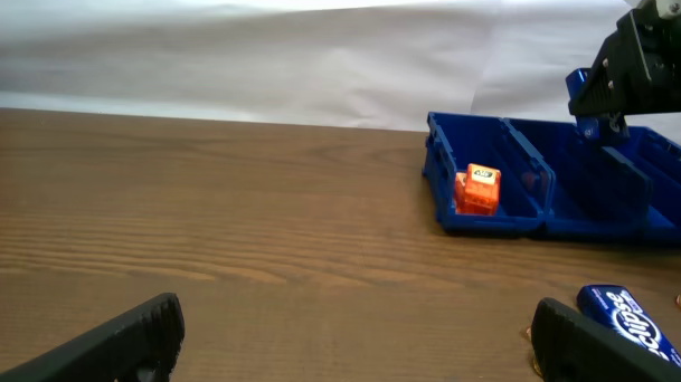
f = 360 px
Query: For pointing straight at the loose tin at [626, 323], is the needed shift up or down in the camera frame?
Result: Down
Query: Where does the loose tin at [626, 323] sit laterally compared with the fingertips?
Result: Right 20.3 cm
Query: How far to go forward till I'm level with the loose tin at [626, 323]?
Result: 14.1 cm
